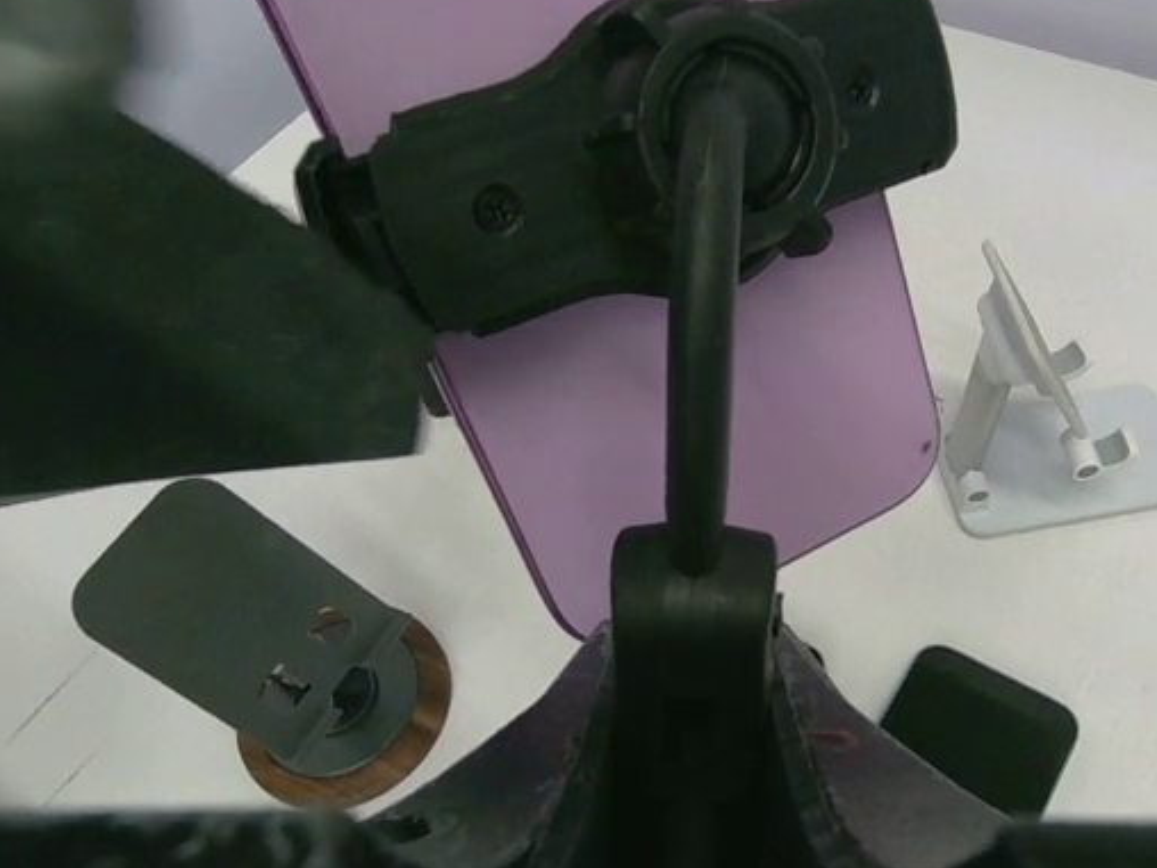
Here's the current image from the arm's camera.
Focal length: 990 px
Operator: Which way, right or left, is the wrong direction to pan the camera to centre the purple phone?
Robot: right
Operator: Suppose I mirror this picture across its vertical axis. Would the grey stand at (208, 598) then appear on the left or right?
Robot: right
